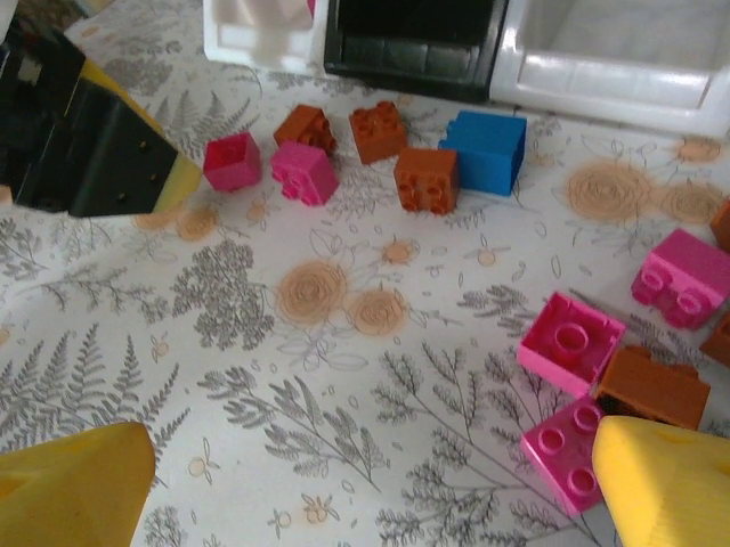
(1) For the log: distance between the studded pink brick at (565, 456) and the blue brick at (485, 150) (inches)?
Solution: 6.0 in
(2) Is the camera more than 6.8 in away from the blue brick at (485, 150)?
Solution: yes
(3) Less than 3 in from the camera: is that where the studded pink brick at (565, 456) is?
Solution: no
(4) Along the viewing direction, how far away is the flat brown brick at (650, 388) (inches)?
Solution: 6.2 in
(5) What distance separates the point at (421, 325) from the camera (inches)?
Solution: 8.9 in
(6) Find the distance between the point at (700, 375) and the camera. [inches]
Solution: 7.3 in
